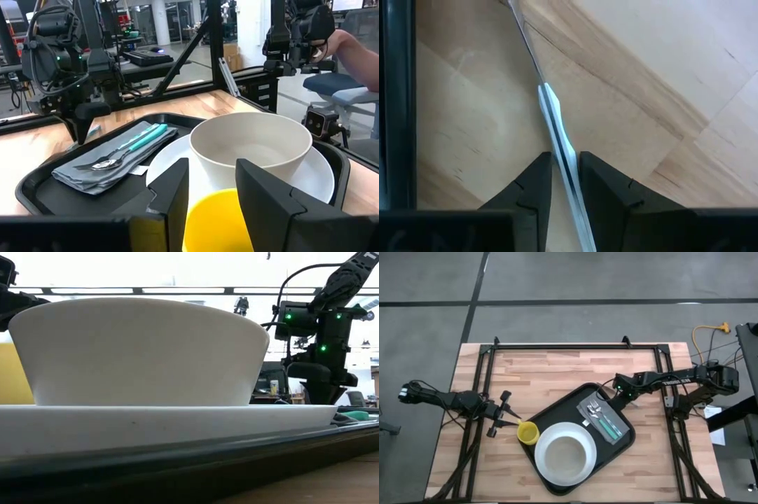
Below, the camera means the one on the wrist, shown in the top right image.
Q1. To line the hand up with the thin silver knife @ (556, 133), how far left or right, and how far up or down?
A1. left: 0.007 m, up: 0.015 m

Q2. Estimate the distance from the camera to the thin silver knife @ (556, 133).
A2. approximately 0.106 m

